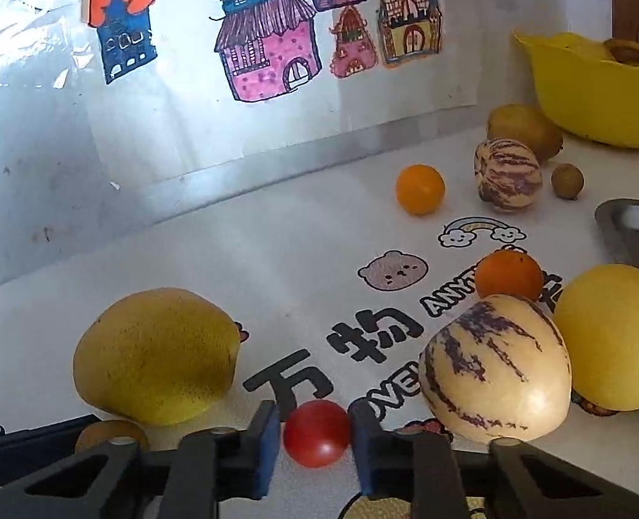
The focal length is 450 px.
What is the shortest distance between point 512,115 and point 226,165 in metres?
0.23

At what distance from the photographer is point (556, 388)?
0.12 meters

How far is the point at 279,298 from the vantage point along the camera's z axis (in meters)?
0.23

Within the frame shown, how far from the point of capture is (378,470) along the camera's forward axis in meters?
0.09

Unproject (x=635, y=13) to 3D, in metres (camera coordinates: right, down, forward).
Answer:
(0.382, -0.313, 0.398)

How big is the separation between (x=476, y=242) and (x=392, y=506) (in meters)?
0.17

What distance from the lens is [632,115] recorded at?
0.34 m

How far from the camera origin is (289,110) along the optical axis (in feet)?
1.04

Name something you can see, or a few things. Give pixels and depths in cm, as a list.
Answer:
- yellow bowl (609, 90): 33.2 cm
- orange (508, 276): 19.6 cm
- red cherry tomato (316, 432): 14.2 cm
- yellow lemon (621, 337): 12.8 cm
- striped cream melon (496, 368): 12.7 cm
- brown fruit (523, 127): 33.0 cm

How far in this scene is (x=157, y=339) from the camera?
0.482ft

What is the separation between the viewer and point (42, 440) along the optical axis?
0.13 metres

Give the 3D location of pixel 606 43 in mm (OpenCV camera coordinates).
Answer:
(306, -241, 380)

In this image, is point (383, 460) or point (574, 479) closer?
point (574, 479)

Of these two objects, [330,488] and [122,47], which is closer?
[330,488]

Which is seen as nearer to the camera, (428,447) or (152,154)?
(428,447)

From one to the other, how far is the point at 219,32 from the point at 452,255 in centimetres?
20.4

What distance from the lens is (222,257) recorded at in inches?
10.37

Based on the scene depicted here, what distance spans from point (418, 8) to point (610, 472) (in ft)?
1.21
